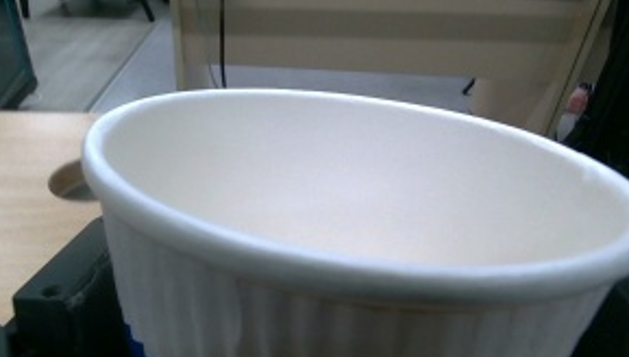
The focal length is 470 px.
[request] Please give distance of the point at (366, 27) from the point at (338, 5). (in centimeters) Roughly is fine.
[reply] 10 cm
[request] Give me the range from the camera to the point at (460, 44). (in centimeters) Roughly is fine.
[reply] 144 cm
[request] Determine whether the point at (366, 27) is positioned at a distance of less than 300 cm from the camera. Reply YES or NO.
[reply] YES
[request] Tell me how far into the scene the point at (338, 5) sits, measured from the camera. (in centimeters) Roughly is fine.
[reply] 135 cm
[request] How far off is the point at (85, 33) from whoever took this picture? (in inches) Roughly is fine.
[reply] 105 in
